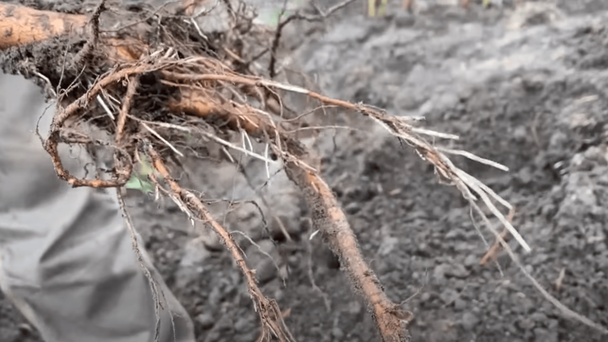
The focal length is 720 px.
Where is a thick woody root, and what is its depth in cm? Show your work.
Position in the image: (351, 254)
Edge pixels: (291, 163), (403, 341)
Apparent size = sqrt((403 - 291)^2 + (341 - 163)^2) = 210 px
Real size: about 11.0 cm
Distance = focal length * real size / apparent size = 720 * 11.0 / 210 = 37.7 cm
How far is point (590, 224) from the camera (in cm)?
41.5
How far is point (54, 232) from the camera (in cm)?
42.3
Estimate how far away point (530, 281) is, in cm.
41.3
